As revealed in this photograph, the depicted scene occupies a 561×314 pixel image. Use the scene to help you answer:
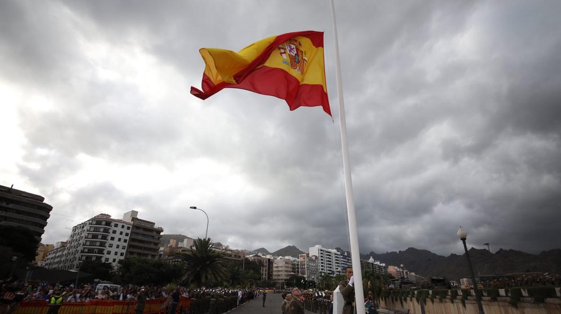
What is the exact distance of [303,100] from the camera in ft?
25.6

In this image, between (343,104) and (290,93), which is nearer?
(343,104)

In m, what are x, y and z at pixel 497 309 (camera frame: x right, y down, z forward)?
(11.58, 8.11, 15.23)

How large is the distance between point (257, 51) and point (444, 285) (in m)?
30.9

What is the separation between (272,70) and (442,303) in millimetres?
22252

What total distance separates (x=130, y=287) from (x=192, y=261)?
5.79 metres

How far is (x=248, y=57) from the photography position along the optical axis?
7.20 m

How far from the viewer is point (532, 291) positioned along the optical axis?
1287cm

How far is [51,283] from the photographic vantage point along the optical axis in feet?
111

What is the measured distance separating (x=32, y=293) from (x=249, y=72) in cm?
1753

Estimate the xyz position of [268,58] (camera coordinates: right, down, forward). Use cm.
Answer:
(-33, -270, 781)

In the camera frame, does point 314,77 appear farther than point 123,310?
No

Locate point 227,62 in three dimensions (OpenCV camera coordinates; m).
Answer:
(-1.26, -2.24, 6.80)

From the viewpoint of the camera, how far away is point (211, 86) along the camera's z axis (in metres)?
7.08

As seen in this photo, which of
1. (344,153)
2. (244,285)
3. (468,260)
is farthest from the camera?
(244,285)

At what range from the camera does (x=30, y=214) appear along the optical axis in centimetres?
7425

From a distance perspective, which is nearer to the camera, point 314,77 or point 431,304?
point 314,77

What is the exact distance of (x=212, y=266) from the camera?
93.7 ft

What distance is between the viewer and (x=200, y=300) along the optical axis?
18984 mm

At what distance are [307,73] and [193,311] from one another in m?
16.5

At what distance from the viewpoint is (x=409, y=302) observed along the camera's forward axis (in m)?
26.9

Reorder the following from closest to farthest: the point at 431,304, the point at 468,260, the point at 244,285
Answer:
the point at 468,260, the point at 431,304, the point at 244,285

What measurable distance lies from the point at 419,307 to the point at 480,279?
44.0 feet
